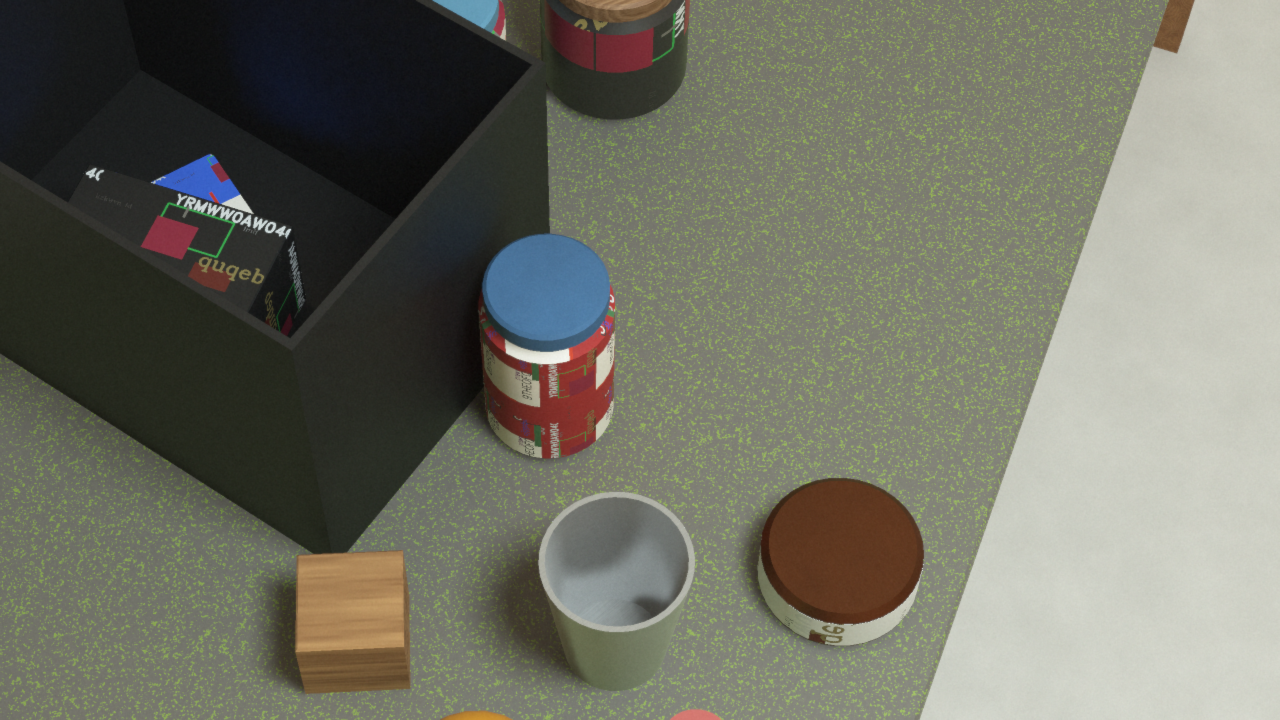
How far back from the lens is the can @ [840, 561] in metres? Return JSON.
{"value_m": 1.3}

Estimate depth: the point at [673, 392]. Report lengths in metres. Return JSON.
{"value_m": 1.4}

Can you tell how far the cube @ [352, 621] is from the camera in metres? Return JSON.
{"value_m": 1.2}

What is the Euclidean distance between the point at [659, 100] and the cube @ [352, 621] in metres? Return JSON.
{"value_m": 0.4}

